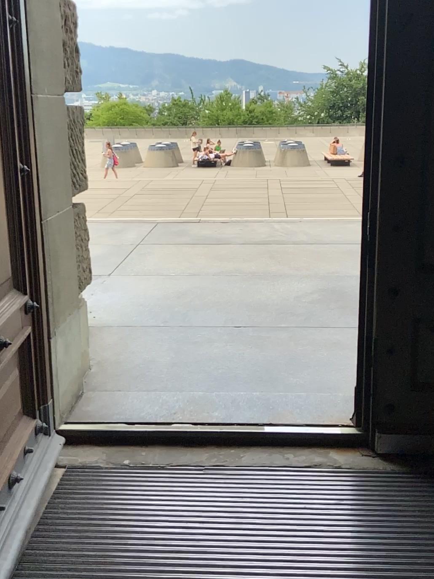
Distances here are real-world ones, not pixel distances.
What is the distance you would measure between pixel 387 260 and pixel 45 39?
1653 millimetres

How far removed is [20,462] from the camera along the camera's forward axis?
8.14 ft

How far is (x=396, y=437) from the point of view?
2.85 meters

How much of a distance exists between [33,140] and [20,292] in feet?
1.92

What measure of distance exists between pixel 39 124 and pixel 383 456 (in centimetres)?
195

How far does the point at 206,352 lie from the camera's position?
155 inches

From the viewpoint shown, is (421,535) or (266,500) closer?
(421,535)

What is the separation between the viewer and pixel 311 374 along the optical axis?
3.60 meters

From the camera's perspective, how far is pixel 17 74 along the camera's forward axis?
236 cm

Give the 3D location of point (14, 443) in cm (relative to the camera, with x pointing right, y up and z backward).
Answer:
(-72, -54, -243)

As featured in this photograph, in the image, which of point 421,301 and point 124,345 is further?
point 124,345

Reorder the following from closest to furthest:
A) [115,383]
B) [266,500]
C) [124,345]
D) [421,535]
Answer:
[421,535], [266,500], [115,383], [124,345]

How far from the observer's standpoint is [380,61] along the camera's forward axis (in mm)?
2482

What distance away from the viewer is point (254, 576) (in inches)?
85.6

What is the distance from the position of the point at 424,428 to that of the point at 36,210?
5.98 feet

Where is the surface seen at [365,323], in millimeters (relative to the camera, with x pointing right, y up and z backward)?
(610, -141, -2777)

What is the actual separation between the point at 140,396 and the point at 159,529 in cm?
102

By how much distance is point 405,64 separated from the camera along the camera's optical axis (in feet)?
8.13

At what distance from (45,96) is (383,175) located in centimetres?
140

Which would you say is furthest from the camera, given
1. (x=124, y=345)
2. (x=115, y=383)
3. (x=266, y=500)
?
(x=124, y=345)

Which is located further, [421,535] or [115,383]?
[115,383]

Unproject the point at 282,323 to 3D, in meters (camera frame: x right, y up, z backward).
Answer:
(0.43, -0.22, -4.44)

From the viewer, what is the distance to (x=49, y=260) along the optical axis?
111 inches
